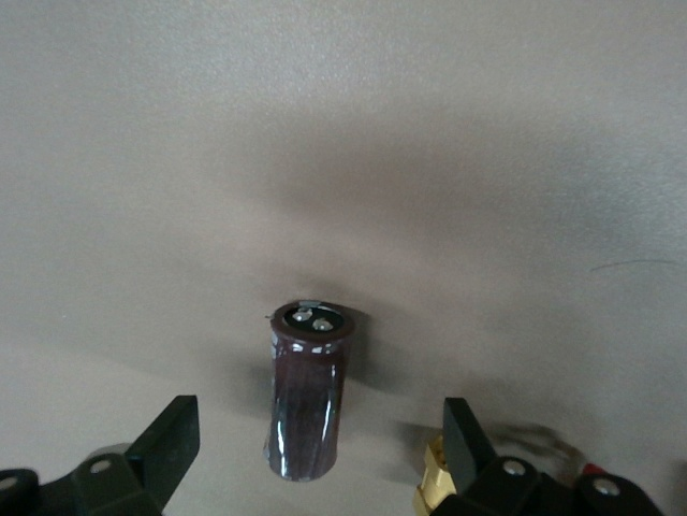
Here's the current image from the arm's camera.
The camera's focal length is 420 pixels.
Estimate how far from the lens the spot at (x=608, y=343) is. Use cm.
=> 16cm
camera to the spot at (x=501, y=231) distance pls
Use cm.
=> 15cm
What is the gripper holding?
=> The gripper isn't holding anything; its fingers are open.
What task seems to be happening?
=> The gripper seems to be lining up to pick up the dark brown capacitor.
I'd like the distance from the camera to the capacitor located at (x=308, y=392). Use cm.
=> 14cm
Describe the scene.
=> A dark brown, shiny cylindrical capacitor with two metal terminals on its end sits on a plain, pale grayish-beige surface. Two black gripper fingers with screws reach in from the bottom corners. A gold-colored piece is partly visible beside the right finger, and a thin dark hair-like strand lies toward the right.
